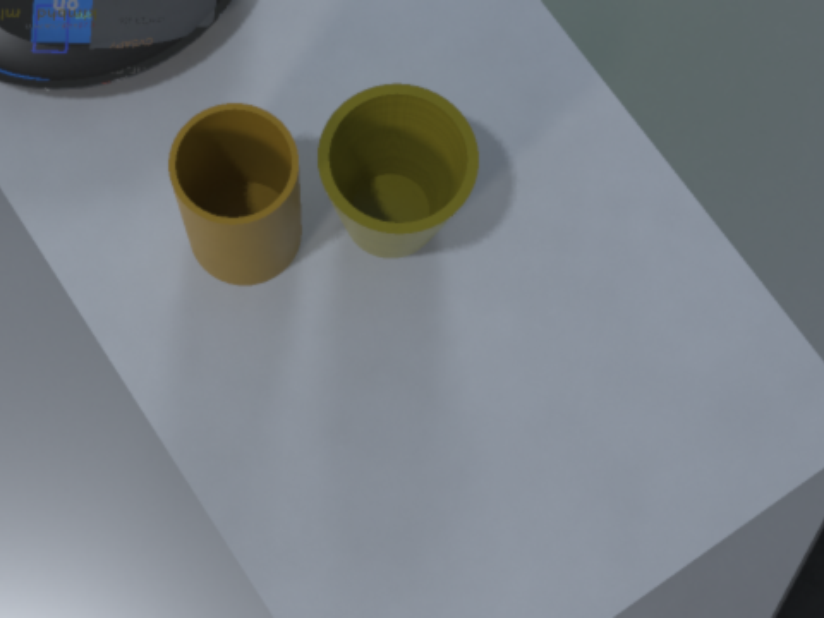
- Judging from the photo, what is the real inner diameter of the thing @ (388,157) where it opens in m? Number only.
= 0.054
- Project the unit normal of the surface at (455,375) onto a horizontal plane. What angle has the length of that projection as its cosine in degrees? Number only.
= 90
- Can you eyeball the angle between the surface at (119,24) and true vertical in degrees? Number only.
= 90
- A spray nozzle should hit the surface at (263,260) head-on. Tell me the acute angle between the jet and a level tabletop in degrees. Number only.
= 0
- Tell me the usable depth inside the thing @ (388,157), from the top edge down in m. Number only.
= 0.059
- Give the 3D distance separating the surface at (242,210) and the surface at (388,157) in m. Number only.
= 0.067
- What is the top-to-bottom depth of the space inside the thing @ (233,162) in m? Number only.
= 0.075
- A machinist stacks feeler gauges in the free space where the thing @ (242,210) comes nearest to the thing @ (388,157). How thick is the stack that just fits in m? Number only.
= 0.007
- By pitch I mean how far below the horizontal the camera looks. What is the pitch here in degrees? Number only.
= 74
